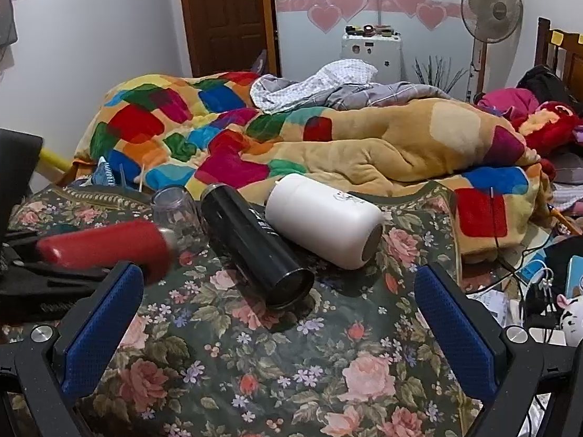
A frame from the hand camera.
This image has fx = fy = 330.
Assuming identical actual sizes, which would cover more pixels: the red cup or the white flask near (322, 219)?
The red cup
I want a half-size crop that excludes the red cup. Which half do I discard, left or right?
Left
If a point cloud filter discards everything beyond a cutoff distance, which of the red cup or the white flask near (322, 219) could survive while the other is cut?
The red cup
Ignoring the half of the frame that the red cup is in, which half remains to look at, left or right?
Right
